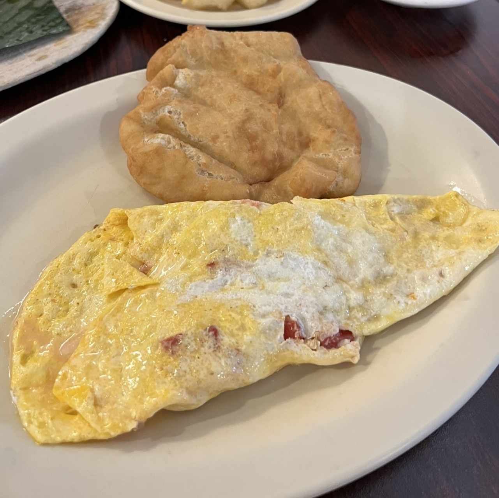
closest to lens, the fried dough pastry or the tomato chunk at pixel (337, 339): The tomato chunk.
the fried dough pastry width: 12.2 cm.
